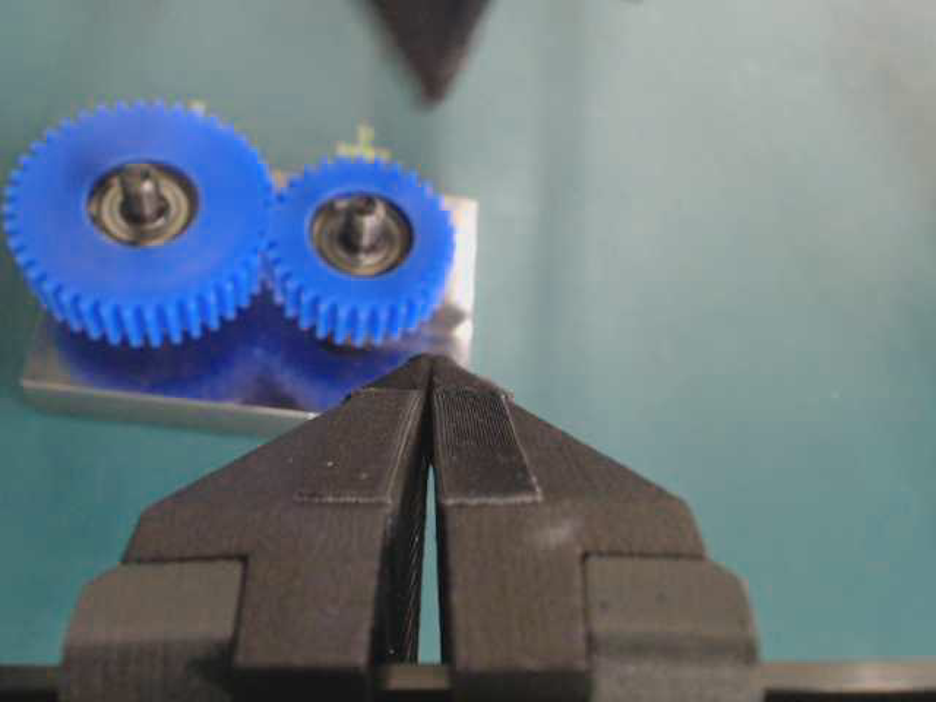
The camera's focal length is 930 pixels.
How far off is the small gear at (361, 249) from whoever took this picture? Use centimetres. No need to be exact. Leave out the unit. 30
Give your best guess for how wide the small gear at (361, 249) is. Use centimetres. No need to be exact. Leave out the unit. 6
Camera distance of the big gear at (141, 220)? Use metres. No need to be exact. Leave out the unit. 0.29
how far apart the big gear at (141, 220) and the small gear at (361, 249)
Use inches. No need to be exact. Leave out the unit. 3
